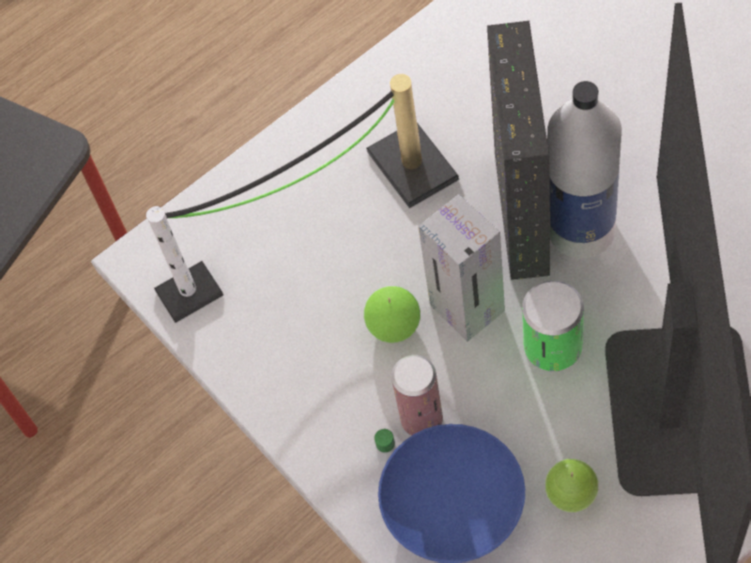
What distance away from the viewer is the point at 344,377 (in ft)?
6.537

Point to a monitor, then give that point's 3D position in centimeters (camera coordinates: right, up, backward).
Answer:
[686,347], at (33.9, -7.2, -171.1)

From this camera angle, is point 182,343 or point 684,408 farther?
point 182,343

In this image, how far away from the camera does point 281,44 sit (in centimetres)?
336.3

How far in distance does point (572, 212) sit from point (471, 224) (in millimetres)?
164

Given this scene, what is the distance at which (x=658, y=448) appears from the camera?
74.58 inches

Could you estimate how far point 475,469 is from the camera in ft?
6.262

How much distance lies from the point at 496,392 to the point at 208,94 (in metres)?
1.544

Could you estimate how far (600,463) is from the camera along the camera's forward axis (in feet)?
6.244

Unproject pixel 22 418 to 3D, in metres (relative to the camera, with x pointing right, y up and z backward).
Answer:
(-0.654, -0.255, -2.909)

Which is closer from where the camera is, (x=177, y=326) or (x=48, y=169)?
(x=177, y=326)

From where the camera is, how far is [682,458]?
1885 millimetres

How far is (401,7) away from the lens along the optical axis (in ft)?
11.083

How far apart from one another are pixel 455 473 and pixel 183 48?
1.726m

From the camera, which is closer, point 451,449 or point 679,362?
point 679,362

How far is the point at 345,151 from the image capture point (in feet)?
6.607

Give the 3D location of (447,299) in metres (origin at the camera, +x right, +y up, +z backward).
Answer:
(0.089, -0.023, -1.950)

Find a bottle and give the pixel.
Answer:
[584,173]

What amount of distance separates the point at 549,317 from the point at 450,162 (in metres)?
0.341
